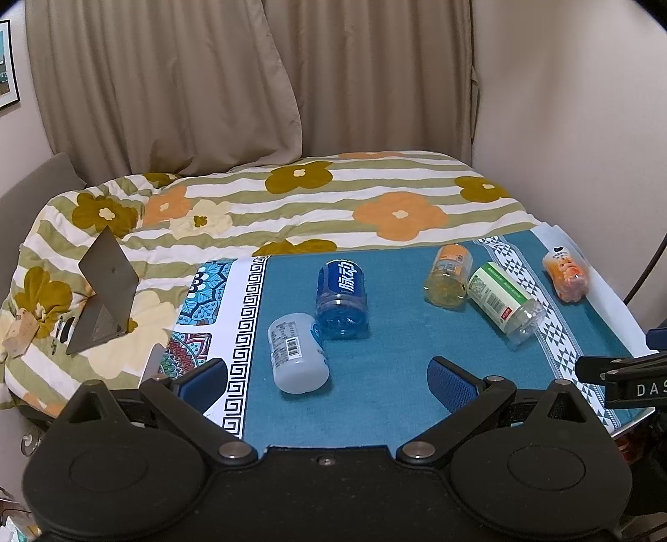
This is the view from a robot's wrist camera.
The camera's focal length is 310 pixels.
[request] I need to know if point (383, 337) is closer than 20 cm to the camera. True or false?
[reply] False
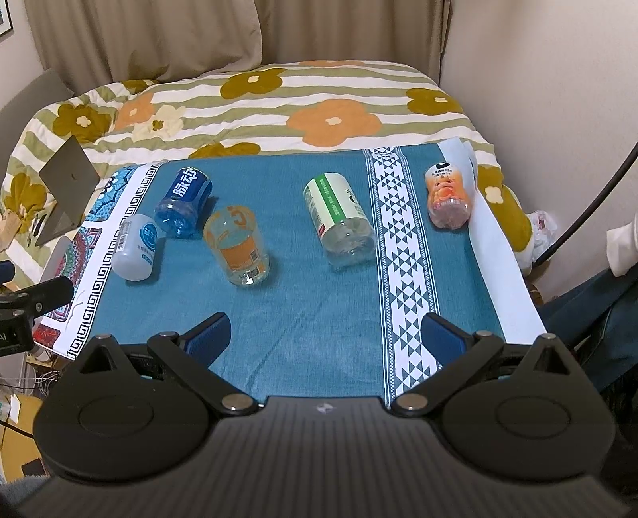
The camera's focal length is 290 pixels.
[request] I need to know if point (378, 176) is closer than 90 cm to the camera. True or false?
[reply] True
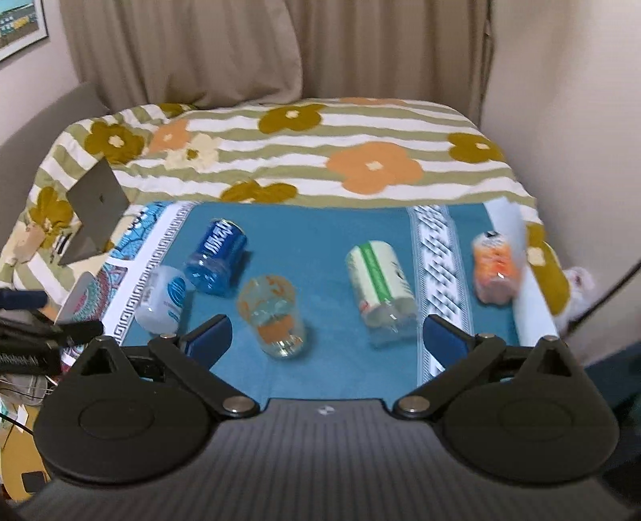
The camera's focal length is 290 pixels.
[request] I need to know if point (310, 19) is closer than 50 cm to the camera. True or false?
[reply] False
